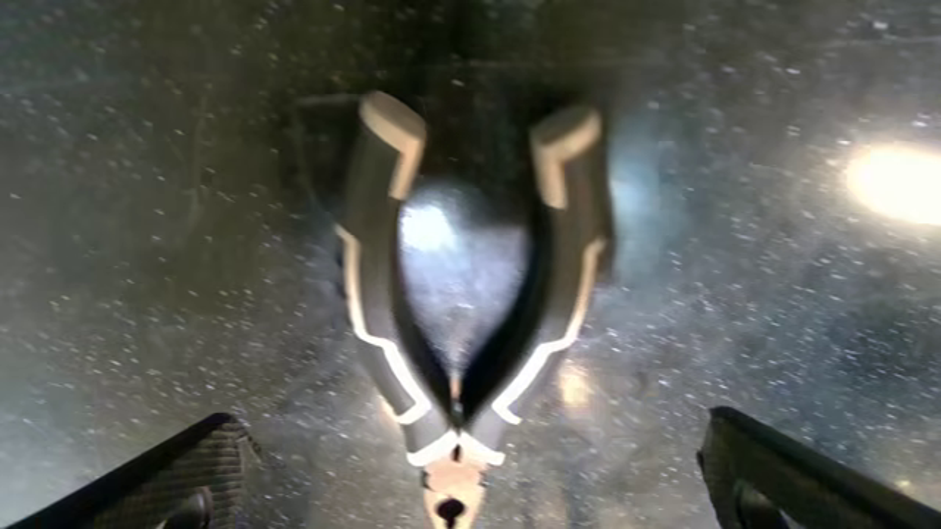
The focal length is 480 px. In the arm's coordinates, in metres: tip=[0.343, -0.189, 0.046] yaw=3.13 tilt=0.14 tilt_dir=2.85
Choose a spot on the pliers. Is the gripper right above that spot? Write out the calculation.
Pliers: at (456, 418)
Going straight down, the gripper lands at: (451, 334)
Offset right in the image ~ -0.001 m
Offset up in the image ~ -0.023 m
Image right, in the arm's axes = (cos(yaw), sin(yaw)) = (cos(3.13), sin(3.13)) = (-1.000, 0.012)
Image up, in the arm's axes = (-sin(yaw), cos(yaw)) = (-0.012, -1.000)
Move = offset right * image right + offset up * image up = -0.001 * (-1.000, 0.012) + (-0.023) * (-0.012, -1.000) = (0.001, 0.023) m
New position = tip + move = (0.343, -0.189) + (0.001, 0.023) = (0.344, -0.166) m
Distance to move = sqrt(0.001**2 + 0.023**2) = 0.023 m
Lined up (within 0.02 m)? 0.023 >= 0.02, so no
